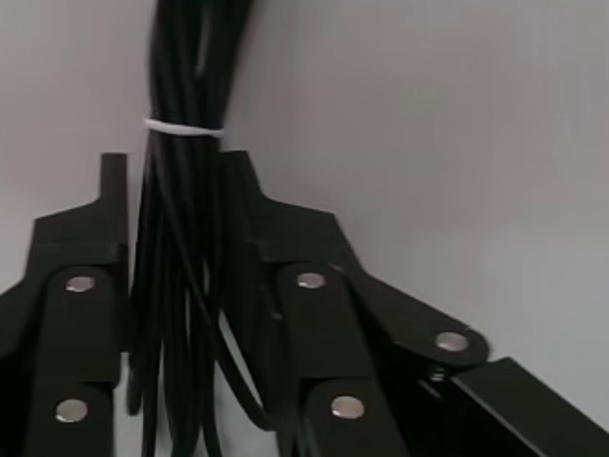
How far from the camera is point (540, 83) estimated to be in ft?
0.56

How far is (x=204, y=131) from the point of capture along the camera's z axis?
5.94 inches

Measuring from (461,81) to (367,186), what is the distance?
0.092ft

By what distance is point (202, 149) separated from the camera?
15.3cm

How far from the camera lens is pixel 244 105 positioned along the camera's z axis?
170 mm

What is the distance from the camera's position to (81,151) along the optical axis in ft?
0.57

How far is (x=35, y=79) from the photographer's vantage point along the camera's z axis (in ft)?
0.56

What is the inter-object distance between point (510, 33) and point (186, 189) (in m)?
0.07

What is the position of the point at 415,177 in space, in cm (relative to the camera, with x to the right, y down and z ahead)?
(2.2, -1.1, 17.3)

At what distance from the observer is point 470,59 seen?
16.9 cm

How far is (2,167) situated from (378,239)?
0.279 ft

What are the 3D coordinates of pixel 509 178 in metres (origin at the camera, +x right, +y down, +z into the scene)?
(0.039, -0.010, 0.172)

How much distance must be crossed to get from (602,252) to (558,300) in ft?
0.04

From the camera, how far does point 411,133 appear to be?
172 millimetres
